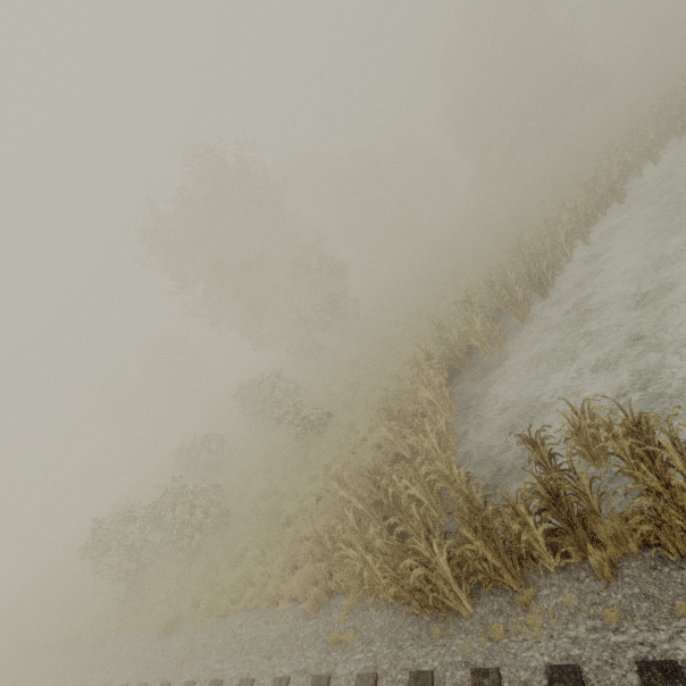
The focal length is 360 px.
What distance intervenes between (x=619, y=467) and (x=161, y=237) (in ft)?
93.1

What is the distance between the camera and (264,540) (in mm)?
11838

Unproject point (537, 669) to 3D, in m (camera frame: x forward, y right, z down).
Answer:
(4.75, 2.55, 4.28)

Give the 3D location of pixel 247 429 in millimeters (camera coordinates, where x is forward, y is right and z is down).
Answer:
(25403, -6695, 6058)

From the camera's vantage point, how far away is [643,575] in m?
4.99

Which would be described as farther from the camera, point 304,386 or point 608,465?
point 304,386

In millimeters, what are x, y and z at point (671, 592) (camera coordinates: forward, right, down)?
(4665, 4244, 3217)

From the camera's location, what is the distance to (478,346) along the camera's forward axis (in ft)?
44.5

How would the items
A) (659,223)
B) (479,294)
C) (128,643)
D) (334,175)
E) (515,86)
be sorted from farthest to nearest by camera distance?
(334,175), (515,86), (479,294), (659,223), (128,643)

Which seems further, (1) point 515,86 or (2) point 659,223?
(1) point 515,86

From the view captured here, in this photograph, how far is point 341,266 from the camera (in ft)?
94.7

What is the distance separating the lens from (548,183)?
94.6 feet

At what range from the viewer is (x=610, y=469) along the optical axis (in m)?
7.25

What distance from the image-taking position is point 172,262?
27.9m

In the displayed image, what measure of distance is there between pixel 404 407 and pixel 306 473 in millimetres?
4643

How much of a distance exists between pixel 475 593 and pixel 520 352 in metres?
8.52

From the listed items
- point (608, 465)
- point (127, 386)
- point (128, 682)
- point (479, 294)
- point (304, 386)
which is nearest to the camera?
point (608, 465)

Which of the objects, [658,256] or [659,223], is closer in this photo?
[658,256]
